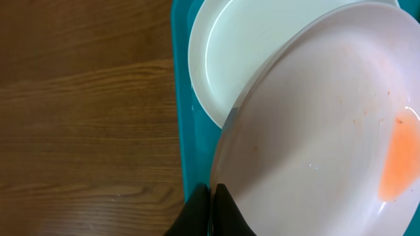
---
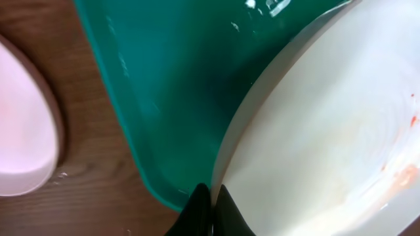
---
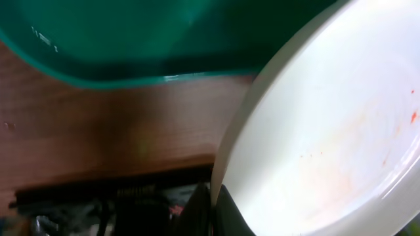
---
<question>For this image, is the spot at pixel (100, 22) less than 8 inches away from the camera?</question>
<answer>Yes</answer>
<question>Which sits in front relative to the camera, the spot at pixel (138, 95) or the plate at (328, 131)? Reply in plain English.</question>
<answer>Between the spot at pixel (138, 95) and the plate at (328, 131), the lens is nearest to the plate at (328, 131).</answer>
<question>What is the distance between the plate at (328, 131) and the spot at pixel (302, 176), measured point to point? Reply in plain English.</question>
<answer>distance from the plate at (328, 131) to the spot at pixel (302, 176) is roughly 1.1 inches</answer>
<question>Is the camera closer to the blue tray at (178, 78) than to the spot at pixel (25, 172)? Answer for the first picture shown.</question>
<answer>Yes</answer>
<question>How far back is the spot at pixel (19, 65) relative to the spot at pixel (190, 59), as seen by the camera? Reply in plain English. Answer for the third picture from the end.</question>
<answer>Seen from the camera, the spot at pixel (19, 65) lies further off than the spot at pixel (190, 59) by about 3.9 inches.</answer>
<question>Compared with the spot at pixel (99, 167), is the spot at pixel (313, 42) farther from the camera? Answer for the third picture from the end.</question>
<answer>No</answer>
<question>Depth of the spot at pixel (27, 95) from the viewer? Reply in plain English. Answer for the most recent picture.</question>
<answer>The z-distance from the camera to the spot at pixel (27, 95) is 6.6 inches.</answer>
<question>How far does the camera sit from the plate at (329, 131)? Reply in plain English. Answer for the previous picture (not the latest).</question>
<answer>The z-distance from the camera to the plate at (329, 131) is 3.8 inches.</answer>
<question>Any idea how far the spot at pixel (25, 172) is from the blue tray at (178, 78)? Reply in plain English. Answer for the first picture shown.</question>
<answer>The blue tray at (178, 78) lies at a distance from the spot at pixel (25, 172) of about 12.5 inches.</answer>
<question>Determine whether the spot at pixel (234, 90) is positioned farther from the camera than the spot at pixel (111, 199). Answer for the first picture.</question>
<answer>No</answer>
